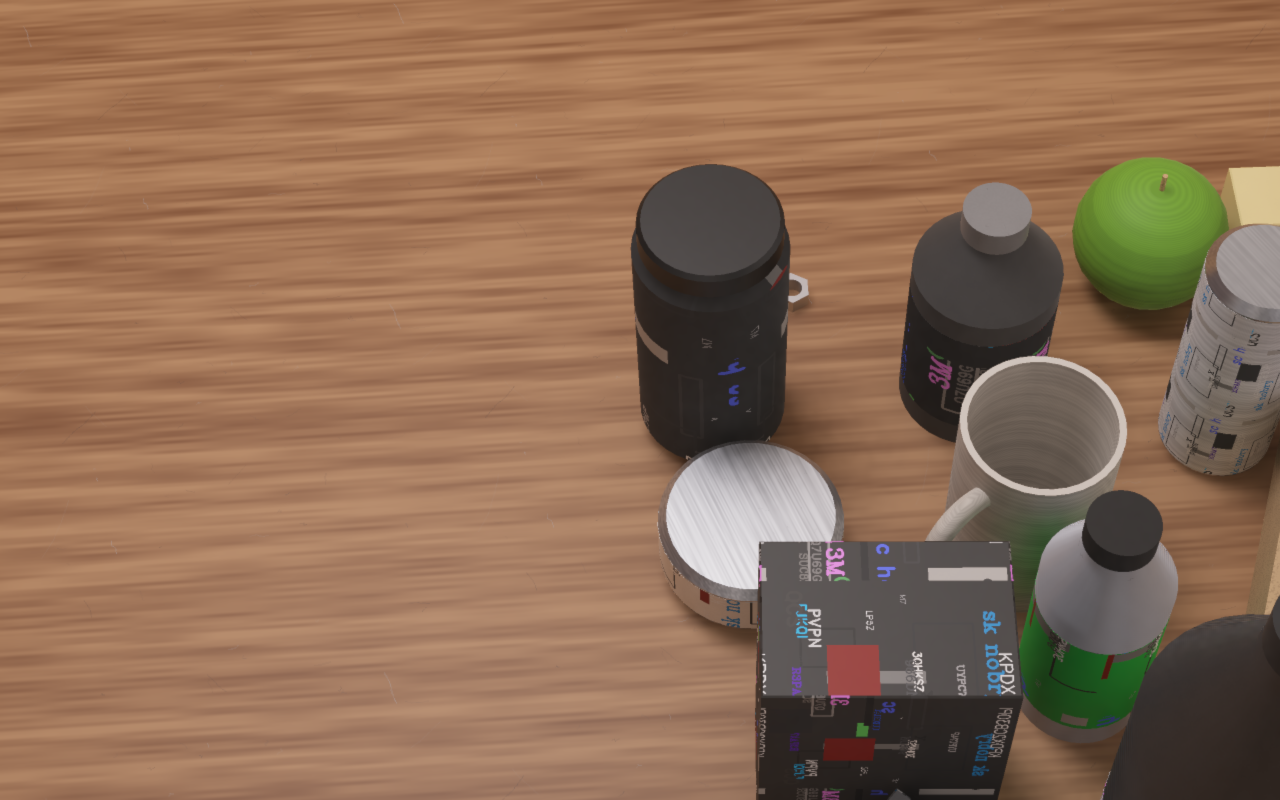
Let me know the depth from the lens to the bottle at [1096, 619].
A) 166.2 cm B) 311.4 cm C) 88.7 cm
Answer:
C)
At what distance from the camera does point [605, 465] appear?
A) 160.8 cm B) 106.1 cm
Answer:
B)
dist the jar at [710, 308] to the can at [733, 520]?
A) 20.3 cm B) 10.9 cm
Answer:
B)
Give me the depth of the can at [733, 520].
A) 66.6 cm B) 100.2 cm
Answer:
B)
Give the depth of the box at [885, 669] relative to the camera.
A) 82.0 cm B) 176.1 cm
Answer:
A)
